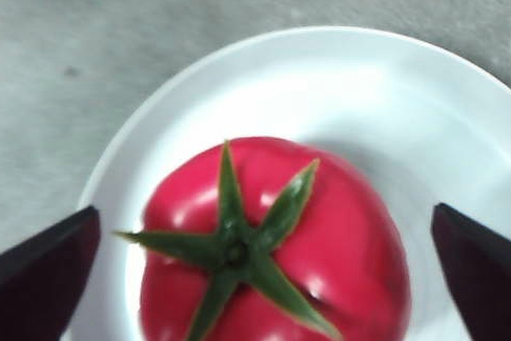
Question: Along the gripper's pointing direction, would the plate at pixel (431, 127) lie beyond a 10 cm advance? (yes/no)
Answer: No

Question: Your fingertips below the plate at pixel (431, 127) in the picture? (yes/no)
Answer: Yes.

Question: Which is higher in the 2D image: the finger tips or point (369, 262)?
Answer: In the 2D image, the finger tips appear higher than point (369, 262).

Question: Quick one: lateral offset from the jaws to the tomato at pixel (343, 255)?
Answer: 0.7 in to the right, more or less.

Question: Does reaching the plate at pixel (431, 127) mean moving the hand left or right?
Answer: Right, no doubt.

